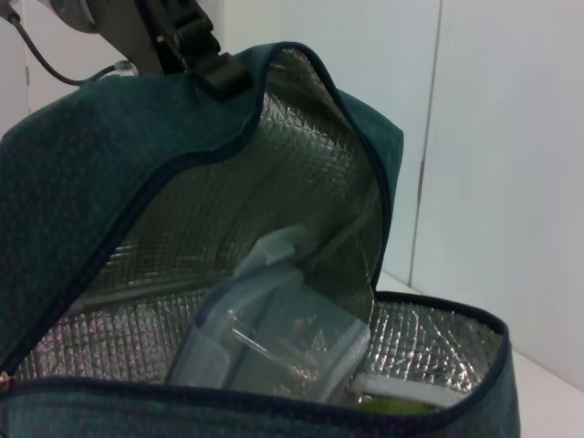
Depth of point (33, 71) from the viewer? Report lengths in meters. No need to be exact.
It's about 1.20 m away.
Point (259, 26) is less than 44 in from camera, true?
yes
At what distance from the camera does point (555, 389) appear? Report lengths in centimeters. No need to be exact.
Estimated at 47 cm.
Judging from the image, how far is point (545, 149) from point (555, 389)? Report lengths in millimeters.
I get 202 mm.
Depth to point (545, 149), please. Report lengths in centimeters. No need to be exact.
45 cm or so.
